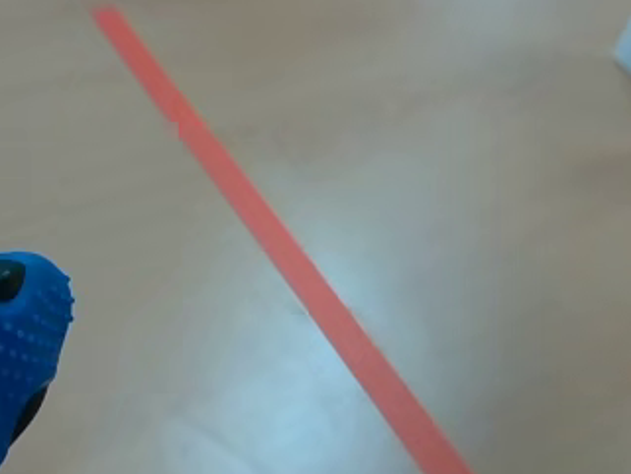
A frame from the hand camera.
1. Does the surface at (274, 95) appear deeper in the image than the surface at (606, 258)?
yes
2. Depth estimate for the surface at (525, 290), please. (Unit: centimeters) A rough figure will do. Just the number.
42
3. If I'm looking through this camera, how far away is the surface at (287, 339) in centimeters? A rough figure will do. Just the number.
39
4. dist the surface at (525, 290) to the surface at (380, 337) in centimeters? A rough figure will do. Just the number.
9
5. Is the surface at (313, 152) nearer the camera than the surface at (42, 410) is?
no
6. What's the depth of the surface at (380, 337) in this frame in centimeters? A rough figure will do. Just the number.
39
